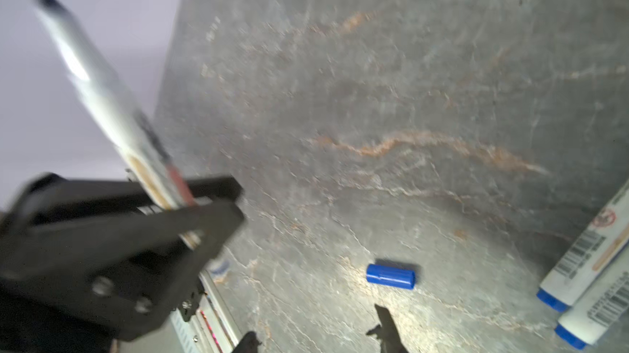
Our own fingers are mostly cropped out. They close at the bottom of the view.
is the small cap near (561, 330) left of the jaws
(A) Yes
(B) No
B

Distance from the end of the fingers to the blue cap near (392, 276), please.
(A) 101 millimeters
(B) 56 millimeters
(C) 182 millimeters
A

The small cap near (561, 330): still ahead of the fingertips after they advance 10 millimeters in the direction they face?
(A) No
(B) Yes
B

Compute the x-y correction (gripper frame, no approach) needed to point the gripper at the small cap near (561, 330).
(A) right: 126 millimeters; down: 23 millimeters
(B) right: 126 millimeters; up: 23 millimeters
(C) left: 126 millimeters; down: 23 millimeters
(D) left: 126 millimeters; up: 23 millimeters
A

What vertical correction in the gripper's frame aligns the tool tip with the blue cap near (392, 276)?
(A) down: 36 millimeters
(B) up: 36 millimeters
A

